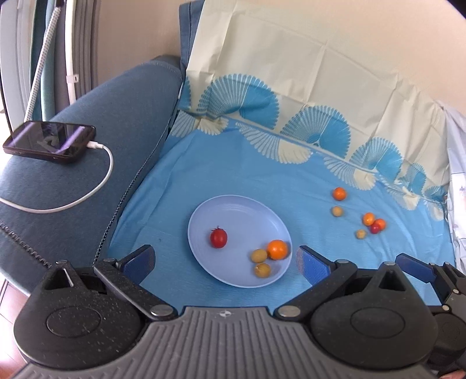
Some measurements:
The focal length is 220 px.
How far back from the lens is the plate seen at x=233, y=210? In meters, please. ~0.432 m
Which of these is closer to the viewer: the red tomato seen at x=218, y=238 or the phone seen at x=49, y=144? the phone
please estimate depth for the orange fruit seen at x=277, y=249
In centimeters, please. ~36.4 cm
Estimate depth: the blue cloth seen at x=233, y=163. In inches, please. ~21.5 in
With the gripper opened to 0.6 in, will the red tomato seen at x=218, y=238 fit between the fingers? no
